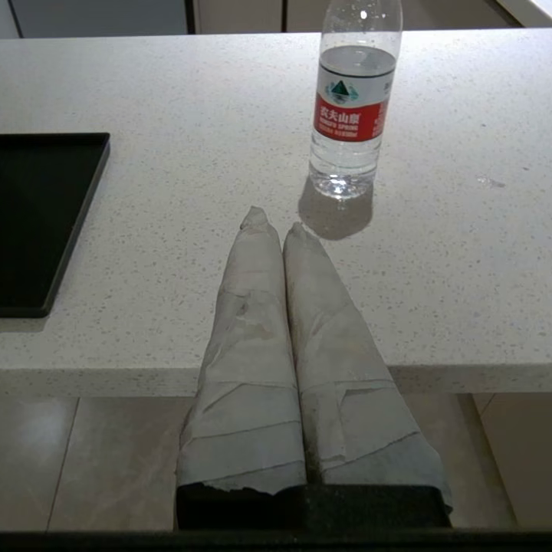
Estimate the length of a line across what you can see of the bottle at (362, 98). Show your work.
True size: about 5.8 cm
Edges: (316, 93), (388, 101)
Apparent size = sqrt((388 - 316)^2 + (101 - 93)^2) = 72 px
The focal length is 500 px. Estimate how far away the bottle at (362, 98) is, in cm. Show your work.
Distance from the camera = focal length * true size / apparent size = 500 * 5.8 / 72 = 40.3 cm
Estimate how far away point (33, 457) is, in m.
1.135
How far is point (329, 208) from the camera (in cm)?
44.9
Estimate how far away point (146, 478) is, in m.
1.102
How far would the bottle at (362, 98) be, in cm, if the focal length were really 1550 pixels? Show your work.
Distance from the camera = focal length * true size / apparent size = 1550 * 5.8 / 72 = 124.9 cm
